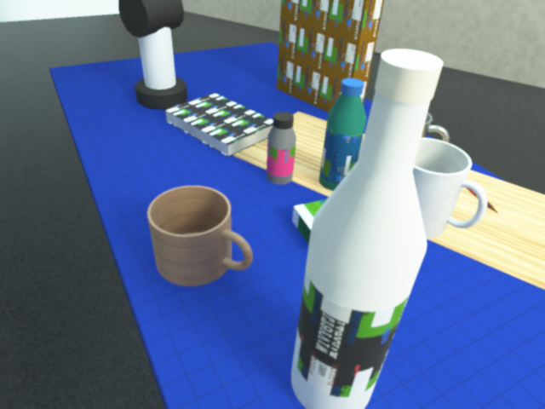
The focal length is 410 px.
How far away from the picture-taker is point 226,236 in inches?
17.56

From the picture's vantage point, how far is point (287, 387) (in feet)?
1.25

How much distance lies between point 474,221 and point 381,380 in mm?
246

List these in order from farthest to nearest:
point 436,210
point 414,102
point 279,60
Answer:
point 279,60
point 436,210
point 414,102

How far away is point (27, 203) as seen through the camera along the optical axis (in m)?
1.82

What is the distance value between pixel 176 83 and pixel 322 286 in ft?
2.25

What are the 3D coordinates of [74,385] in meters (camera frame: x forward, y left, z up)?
(1.180, 0.566, -0.517)

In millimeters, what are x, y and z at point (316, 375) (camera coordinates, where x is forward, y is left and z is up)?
(330, -35, -136)

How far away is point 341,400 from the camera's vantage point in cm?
33.9

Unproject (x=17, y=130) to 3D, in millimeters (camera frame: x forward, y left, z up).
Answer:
(2316, 1430, 413)

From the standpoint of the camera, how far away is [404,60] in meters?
0.20

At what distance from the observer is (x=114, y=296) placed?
143.4cm

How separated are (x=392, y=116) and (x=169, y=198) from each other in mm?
336

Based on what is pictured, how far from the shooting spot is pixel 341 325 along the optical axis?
0.926ft

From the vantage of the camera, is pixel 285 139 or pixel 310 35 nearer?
pixel 285 139

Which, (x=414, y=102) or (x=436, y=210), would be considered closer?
(x=414, y=102)

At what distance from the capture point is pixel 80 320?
135.1 centimetres

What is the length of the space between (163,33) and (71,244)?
114.5cm

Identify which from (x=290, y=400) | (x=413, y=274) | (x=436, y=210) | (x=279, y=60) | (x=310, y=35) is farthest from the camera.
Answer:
(x=279, y=60)

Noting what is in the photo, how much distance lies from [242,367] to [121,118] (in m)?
0.57

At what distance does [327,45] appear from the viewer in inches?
31.00

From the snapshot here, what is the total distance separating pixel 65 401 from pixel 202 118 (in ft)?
3.01

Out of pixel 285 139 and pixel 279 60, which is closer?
pixel 285 139
